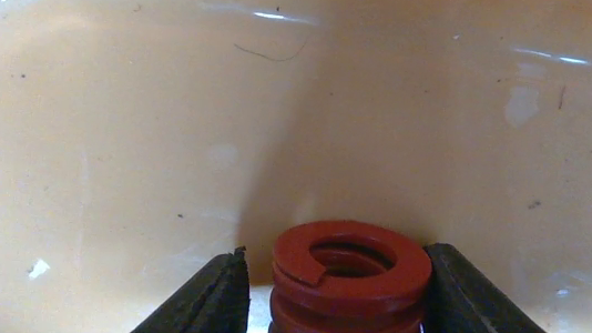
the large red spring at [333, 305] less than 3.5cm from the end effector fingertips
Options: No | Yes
Yes

